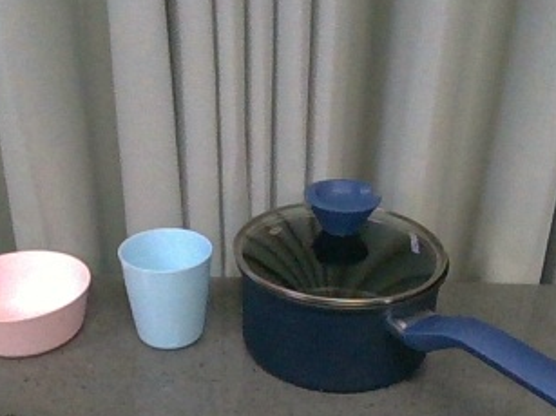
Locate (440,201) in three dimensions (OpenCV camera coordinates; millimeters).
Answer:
(158, -5, 710)

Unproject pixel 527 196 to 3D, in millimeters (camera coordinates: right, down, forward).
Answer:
(230, -10, 676)

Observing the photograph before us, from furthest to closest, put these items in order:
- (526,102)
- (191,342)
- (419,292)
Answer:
(526,102), (191,342), (419,292)

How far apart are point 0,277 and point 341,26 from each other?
1.218 ft

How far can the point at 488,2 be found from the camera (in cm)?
64.0

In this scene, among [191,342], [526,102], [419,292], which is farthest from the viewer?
[526,102]

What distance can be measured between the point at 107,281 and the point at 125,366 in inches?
5.78

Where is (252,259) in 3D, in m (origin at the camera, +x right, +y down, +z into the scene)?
(-0.020, 0.042, 0.577)

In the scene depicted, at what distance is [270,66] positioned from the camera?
62.0 centimetres

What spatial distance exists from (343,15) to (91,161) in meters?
0.266

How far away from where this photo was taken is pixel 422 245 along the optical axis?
59.8 centimetres

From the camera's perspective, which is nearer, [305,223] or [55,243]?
[305,223]

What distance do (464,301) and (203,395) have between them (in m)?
0.282

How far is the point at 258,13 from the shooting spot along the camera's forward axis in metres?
0.594

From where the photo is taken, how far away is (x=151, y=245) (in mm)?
636

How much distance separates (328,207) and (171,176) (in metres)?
0.179

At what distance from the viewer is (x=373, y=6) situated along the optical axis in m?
0.643

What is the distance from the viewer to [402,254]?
59.3 cm

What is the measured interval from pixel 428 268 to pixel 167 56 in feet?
0.906

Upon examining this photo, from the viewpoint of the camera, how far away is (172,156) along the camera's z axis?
25.88 inches

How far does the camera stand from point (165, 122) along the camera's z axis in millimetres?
639
